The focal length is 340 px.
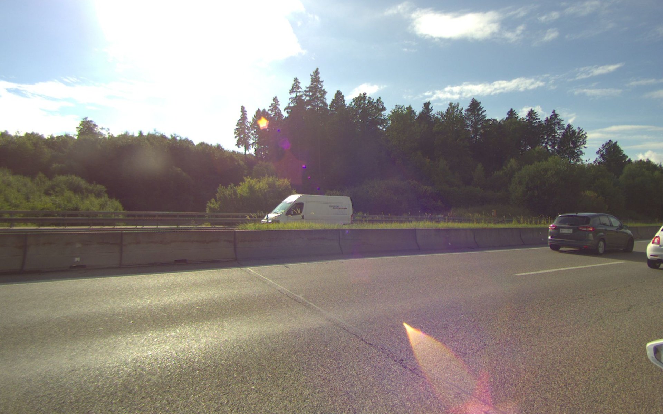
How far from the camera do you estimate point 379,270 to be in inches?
331

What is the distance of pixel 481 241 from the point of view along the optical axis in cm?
1525

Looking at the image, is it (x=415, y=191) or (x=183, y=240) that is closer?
(x=183, y=240)

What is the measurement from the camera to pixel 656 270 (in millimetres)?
9203

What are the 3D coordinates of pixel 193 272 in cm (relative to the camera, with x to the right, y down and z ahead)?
(-320, 138, 775)

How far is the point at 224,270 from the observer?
8252mm

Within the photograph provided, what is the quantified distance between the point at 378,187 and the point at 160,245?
4928 cm

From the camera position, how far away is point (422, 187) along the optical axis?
204 feet

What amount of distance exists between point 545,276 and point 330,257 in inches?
222

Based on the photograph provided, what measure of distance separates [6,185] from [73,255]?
208 feet

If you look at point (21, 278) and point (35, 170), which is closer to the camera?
point (21, 278)

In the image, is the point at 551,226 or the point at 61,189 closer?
the point at 551,226

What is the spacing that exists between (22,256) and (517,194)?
6549 centimetres

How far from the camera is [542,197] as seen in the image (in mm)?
57534

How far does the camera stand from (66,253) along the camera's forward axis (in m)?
7.77

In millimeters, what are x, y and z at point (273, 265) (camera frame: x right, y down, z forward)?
(-1583, 1425, 8935)

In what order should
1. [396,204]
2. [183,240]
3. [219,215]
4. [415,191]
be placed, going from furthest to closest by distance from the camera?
1. [415,191]
2. [396,204]
3. [219,215]
4. [183,240]

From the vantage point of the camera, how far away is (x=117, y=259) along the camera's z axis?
8201 millimetres

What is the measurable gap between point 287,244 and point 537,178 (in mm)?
61140

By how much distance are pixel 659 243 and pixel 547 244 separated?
13.1 ft

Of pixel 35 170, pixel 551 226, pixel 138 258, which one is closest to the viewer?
pixel 138 258

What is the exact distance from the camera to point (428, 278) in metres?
7.52

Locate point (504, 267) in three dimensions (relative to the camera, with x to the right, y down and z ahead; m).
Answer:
(4.68, 1.53, 9.32)
